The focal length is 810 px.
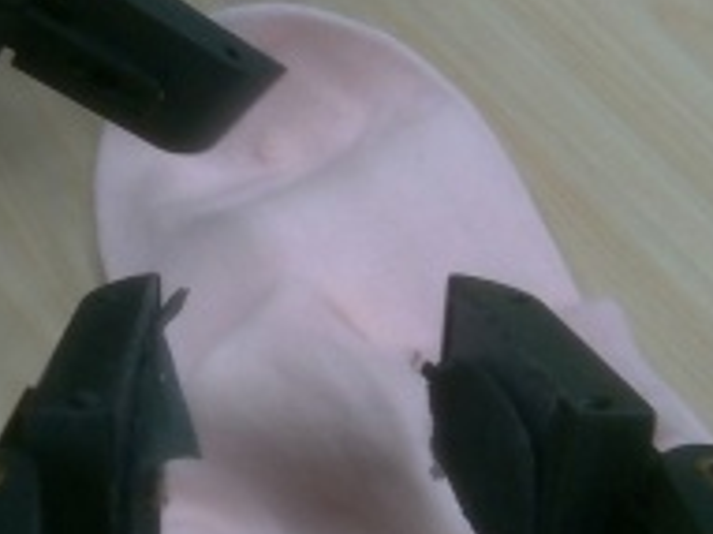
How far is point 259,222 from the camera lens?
0.518ft

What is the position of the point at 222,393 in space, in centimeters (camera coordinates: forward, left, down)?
(13.9, 2.3, 2.2)

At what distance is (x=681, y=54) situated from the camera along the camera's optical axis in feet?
0.676

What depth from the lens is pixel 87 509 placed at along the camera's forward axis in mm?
67

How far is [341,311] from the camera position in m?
0.149

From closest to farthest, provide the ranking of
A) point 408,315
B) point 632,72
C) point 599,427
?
point 599,427, point 408,315, point 632,72

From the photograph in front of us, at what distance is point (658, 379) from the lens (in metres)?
0.161

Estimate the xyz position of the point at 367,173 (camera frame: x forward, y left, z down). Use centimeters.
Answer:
(17.2, -0.2, -1.9)

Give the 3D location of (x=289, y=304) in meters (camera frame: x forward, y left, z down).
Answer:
(0.148, 0.013, 0.007)

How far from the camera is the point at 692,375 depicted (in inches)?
6.38

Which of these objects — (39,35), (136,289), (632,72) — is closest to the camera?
(136,289)

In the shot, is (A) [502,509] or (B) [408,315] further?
(B) [408,315]

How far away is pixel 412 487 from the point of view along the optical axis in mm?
126

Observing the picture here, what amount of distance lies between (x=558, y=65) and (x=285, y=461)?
0.119 m

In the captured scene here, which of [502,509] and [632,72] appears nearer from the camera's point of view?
[502,509]

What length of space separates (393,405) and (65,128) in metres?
0.105

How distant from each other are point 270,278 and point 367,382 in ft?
0.094

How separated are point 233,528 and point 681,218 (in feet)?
0.368

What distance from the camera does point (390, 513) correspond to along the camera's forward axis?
0.425 feet

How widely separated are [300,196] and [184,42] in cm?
4.5

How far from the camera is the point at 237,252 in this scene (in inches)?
6.06

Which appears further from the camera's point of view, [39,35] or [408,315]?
[408,315]
